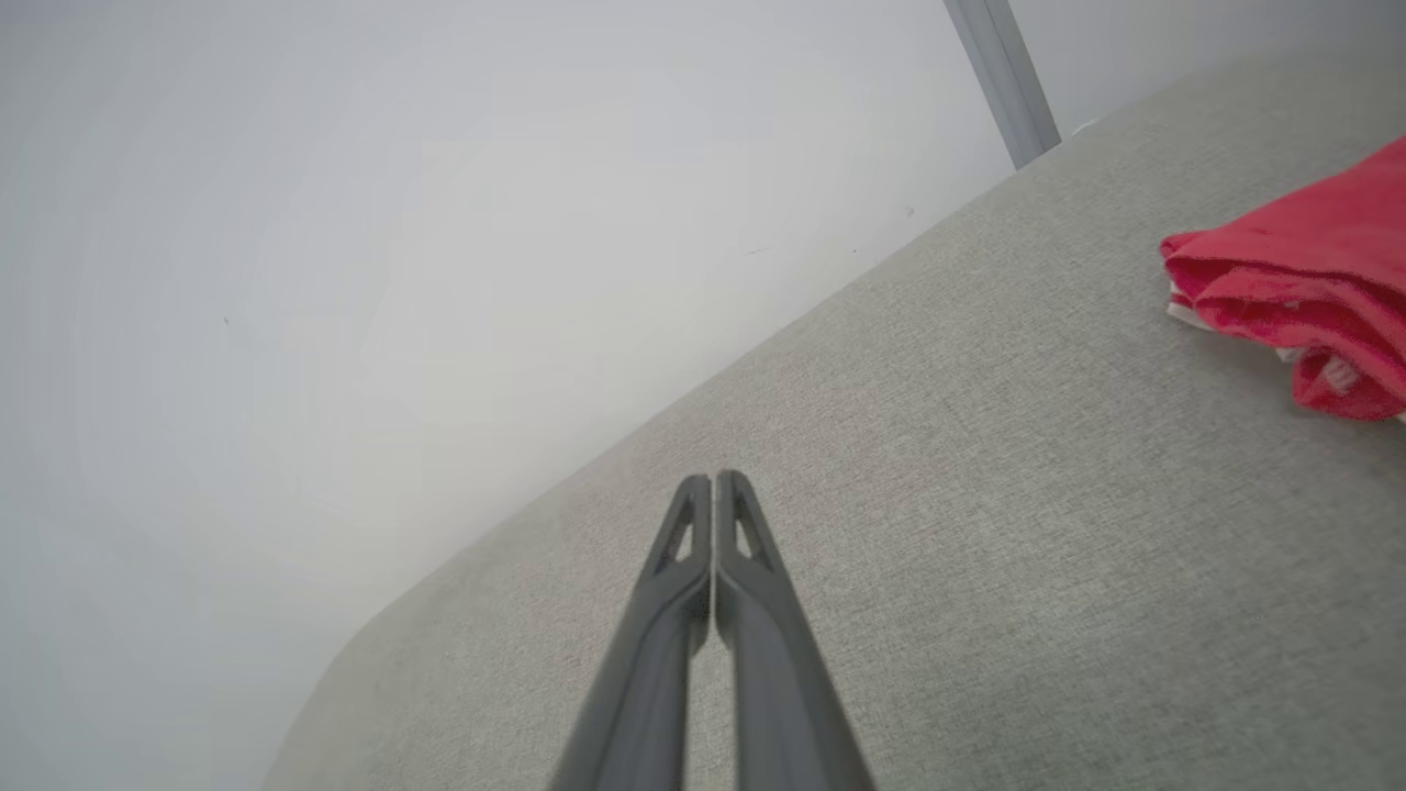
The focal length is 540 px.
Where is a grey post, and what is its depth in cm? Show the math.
Location: (1003, 78)
Edges: (980, 85), (1031, 63)
Size in pixels = sqrt((1031 - 980)^2 + (85 - 63)^2) = 56 px
Real size: about 4.9 cm
Distance = focal length * real size / size in pixels = 540 * 4.9 / 56 = 47.2 cm
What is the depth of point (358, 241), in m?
0.464
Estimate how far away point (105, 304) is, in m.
0.455
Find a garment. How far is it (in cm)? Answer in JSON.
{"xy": [1302, 275], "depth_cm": 14.3}
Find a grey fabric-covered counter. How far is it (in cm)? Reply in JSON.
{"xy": [1023, 527], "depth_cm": 19.1}
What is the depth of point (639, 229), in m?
0.499
